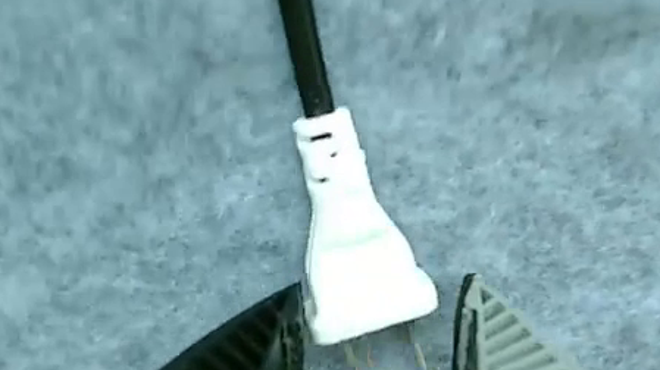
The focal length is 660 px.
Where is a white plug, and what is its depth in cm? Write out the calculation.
Location: (368, 287)
Edge pixels: (314, 118), (378, 330)
Span in pixels = √((378 - 314)² + (330 - 118)²) = 221 px
Actual span ≈ 3.9 cm
Distance = focal length · actual span / span in pixels = 660 · 3.9 / 221 = 11.6 cm
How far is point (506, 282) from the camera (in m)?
0.130
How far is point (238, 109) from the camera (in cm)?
11.4
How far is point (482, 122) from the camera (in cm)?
11.6
